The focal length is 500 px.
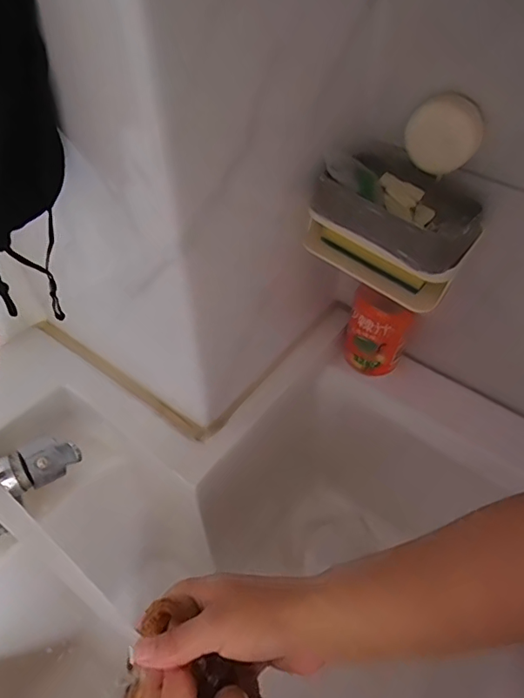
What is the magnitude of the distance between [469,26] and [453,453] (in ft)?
1.191

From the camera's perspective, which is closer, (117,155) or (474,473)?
(117,155)

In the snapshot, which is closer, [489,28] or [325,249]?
[489,28]

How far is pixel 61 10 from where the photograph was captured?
256 mm

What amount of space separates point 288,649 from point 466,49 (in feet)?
1.432

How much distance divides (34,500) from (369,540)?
1.247 feet

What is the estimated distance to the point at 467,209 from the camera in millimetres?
385

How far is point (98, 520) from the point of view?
0.494 m

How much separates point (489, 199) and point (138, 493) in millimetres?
423

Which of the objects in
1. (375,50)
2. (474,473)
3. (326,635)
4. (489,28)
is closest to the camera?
(326,635)

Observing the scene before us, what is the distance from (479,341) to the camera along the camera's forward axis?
0.490 metres

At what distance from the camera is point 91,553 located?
49.1cm

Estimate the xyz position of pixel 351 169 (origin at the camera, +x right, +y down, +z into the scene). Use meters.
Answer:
(0.070, -0.141, 0.390)

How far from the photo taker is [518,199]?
0.378 m

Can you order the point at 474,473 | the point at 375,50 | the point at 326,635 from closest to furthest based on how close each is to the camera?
the point at 326,635 → the point at 375,50 → the point at 474,473

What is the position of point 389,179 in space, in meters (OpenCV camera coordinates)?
(0.106, -0.141, 0.412)

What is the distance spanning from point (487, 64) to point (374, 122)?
0.091 m

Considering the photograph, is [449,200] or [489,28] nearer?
[489,28]

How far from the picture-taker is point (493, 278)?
439 millimetres

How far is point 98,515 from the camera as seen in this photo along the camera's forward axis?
49.4cm

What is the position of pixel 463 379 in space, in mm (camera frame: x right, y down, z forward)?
(213, 33, 525)

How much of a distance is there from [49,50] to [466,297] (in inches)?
15.15

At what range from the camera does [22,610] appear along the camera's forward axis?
1.480 feet
